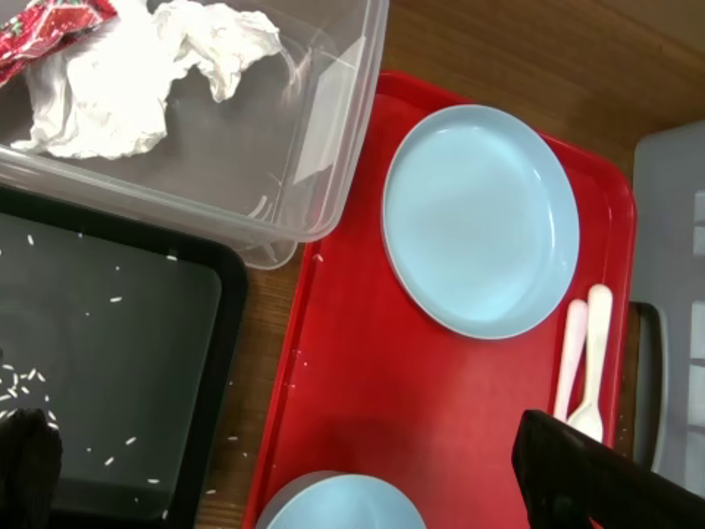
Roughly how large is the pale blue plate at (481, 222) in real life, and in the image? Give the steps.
Actual size ≈ 18.5 cm
Edge pixels: (480, 106), (480, 337)
Size in pixels = 337 − 106 = 231 px
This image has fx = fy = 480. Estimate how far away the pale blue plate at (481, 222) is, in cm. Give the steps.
Depth = focal length × actual size ÷ size in pixels = 480 × 18.5 ÷ 231 = 38.4 cm
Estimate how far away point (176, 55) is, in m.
0.305
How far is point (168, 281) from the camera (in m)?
0.314
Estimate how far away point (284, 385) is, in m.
0.329
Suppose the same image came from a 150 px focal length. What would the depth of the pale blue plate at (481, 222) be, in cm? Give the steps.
Depth = focal length × actual size ÷ size in pixels = 150 × 18.5 ÷ 231 = 12.0 cm
